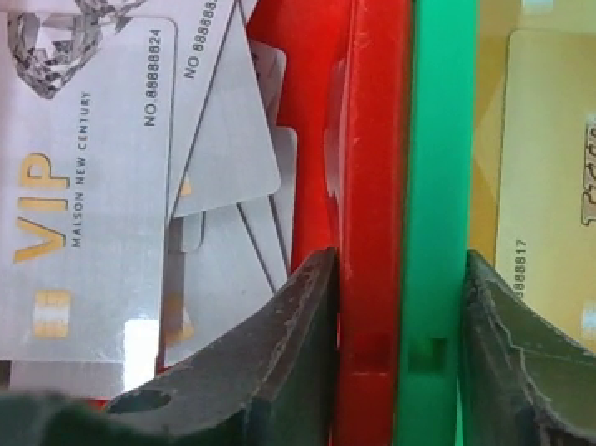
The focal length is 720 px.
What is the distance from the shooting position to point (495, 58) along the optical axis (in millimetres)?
183

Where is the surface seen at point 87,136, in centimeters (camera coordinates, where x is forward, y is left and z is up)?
(18.9, 5.2, 2.2)

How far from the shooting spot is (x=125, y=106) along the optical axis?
0.618 ft

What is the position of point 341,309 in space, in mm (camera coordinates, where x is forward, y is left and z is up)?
(124, -8, -15)

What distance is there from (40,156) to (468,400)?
12.9 centimetres

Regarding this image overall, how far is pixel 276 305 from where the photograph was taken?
0.369ft

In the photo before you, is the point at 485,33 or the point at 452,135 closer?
the point at 452,135

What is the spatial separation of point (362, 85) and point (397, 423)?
5.8cm

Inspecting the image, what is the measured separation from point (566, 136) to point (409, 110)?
0.249ft

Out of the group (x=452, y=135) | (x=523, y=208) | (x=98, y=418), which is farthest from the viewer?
(x=523, y=208)

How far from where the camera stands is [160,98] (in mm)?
188

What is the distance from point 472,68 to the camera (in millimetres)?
122

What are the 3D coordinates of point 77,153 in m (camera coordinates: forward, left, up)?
(0.189, 0.054, 0.018)

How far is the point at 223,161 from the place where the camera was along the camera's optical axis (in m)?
0.189

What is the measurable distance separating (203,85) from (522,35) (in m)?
0.084

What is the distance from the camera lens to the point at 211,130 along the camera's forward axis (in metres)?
0.189

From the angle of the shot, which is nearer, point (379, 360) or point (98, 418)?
point (98, 418)

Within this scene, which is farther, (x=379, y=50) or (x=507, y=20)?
(x=507, y=20)

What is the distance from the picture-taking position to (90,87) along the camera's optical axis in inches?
7.44

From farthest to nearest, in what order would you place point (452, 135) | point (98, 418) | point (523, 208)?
point (523, 208) → point (452, 135) → point (98, 418)

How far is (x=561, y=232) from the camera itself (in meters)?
0.180

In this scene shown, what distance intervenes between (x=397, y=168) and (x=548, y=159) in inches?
2.98
